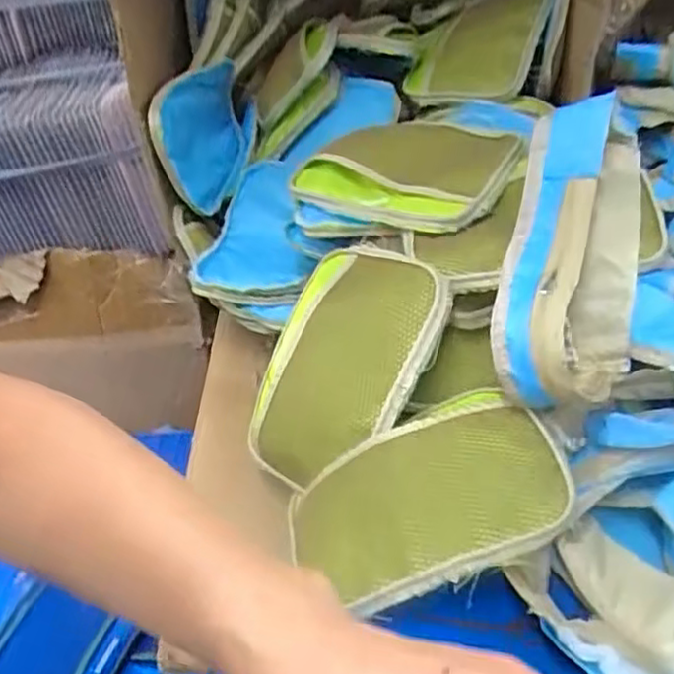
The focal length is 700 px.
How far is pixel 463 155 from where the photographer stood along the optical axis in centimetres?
58.9

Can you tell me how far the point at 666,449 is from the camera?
439 millimetres

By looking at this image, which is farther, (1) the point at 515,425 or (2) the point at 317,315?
(2) the point at 317,315

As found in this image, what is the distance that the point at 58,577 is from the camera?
339 mm

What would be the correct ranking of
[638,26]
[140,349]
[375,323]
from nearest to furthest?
[375,323], [638,26], [140,349]

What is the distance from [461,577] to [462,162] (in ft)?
1.101

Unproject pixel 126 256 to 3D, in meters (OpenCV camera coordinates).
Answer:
(-0.296, -0.113, 0.983)

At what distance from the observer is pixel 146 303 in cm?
100.9

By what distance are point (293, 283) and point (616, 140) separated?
0.298 meters

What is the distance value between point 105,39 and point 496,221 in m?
0.793

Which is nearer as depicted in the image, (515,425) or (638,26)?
(515,425)

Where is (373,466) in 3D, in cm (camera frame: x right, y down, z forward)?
(2.6, 9.1, 49.3)

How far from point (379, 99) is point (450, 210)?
28.7cm

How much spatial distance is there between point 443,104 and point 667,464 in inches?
18.57

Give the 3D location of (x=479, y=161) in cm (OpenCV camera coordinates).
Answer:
(12.0, -14.8, 59.0)

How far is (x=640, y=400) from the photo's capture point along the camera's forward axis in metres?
0.492

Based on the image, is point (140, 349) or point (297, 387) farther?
point (140, 349)

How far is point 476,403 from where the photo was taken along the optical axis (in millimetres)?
498

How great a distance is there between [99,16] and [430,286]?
0.811 meters

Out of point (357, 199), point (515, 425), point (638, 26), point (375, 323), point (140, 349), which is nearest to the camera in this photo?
point (515, 425)

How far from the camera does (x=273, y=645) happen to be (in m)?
0.250

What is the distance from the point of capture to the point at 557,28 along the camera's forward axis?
29.96 inches

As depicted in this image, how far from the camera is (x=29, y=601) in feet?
2.711
